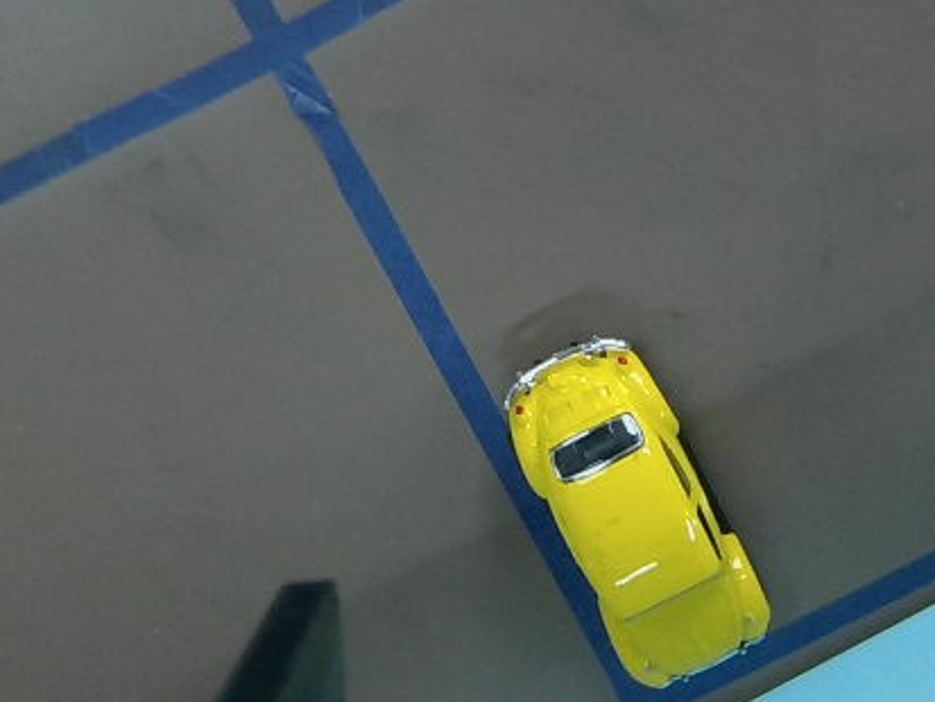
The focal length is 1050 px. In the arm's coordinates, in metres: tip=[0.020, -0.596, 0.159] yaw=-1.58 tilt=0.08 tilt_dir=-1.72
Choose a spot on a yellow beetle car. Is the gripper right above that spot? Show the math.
Yellow beetle car: at (603, 456)
Where the gripper would land: (577, 355)
Error right in the picture ≈ 0.005 m
Error up in the picture ≈ -0.023 m
Picture right, in the arm's axes = (cos(yaw), sin(yaw)) = (cos(-1.58), sin(-1.58)) = (-0.009, -1.000)
Picture up, in the arm's axes = (-sin(yaw), cos(yaw)) = (1.000, -0.009)
Move = error right · picture right + error up · picture up = 0.005 · (-0.009, -1.000) + (-0.023) · (1.000, -0.009) = (-0.023, -0.005) m
Target = tip + move = (0.020, -0.596) + (-0.023, -0.005) = (-0.003, -0.601) m
Length of the move = √((-0.023)² + (-0.005)²) = 0.024 m
Lined up (within 0.02 m)? 0.024 ≥ 0.02, so no
